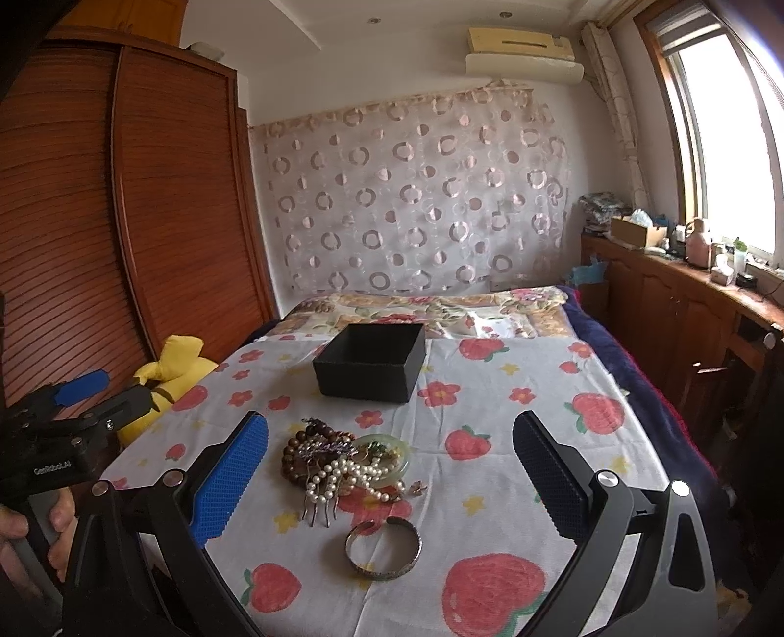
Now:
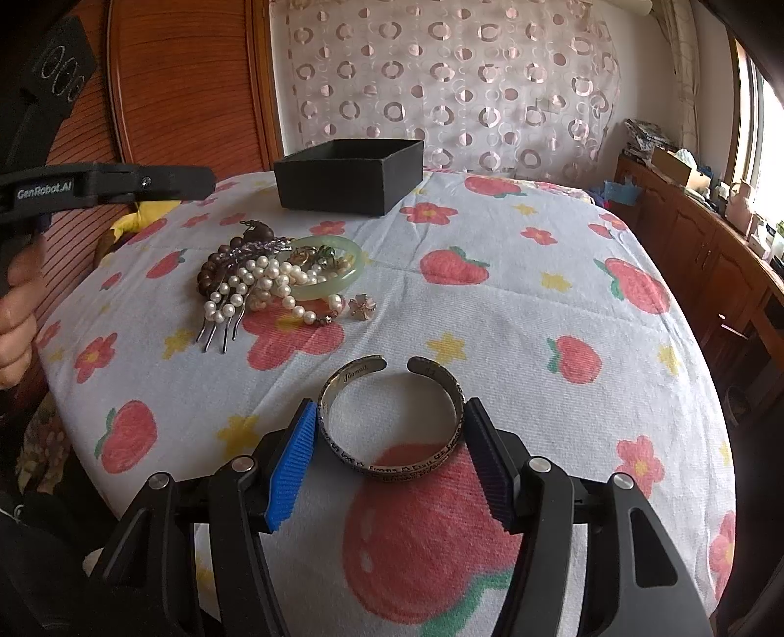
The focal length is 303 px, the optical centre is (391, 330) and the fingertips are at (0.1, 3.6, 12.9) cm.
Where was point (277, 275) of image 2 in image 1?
[358, 474]
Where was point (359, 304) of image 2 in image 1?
[417, 487]
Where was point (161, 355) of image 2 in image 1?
[277, 530]
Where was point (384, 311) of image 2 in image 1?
[431, 487]
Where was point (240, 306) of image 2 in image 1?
[335, 495]
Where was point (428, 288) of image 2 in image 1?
[455, 464]
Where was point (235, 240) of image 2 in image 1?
[300, 434]
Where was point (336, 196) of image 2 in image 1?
[369, 390]
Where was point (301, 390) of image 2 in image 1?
[396, 545]
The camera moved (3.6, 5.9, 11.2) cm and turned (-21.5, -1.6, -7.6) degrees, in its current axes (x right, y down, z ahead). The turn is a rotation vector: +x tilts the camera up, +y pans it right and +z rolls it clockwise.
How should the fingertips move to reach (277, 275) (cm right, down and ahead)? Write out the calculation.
Match in image 1: (358, 474)
Lens distortion: small
With the camera's turn undone = (358, 474) rotated by (21.5, 1.6, 7.6) degrees = (359, 346)
Disparity in x = 359 - 277 = 82 px
Pixels from centre = 359 - 391 = -32 px
Depth = (focal length * move right - pixels from centre * move ahead) / disparity = (303 * 3.6 - (-32) * 11.2) / 82 = (1090.8 - (-358.4)) / 82 = 1449.2 / 82 = 17.7 cm
Right of the camera: about -7.1 cm
Down from the camera: about -3.5 cm
Offset = (right, down, depth) - fingertips = (-7.1, -3.5, 17.7) - (0.1, 3.6, 12.9) = (-7.2, -7.1, 4.8) cm
Would the fingertips close on that exact spot? no
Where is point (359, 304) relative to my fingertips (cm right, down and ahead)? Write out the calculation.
Match in image 1: (417, 487)
Lens distortion: too large to triangulate
Estimated depth: about 16.8 cm
Right of the camera = (x - centre x) * depth / focal length = (359 - 391) * 16.8 / 303 = -1.8 cm
Down from the camera = (y - centre y) * depth / focal length = (304 - 330) * 16.8 / 303 = -1.4 cm
Offset = (right, down, depth) - fingertips = (-1.8, -1.4, 16.8) - (0.1, 3.6, 12.9) = (-1.9, -5.0, 3.9) cm
Would the fingertips close on that exact spot? no
